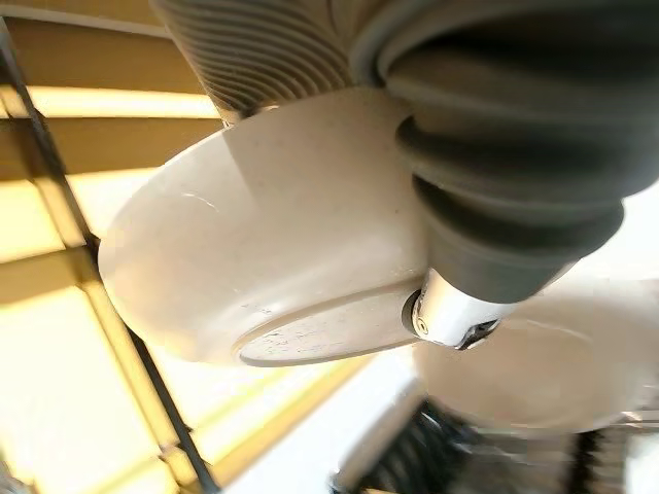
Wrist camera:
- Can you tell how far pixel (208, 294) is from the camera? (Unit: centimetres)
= 10.0
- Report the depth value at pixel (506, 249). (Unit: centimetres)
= 6.3
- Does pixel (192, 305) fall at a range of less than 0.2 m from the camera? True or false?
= True
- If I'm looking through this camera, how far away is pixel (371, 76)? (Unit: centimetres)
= 6.4
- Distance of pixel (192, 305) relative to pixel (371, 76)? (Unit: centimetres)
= 8.2
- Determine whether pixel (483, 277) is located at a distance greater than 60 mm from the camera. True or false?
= True
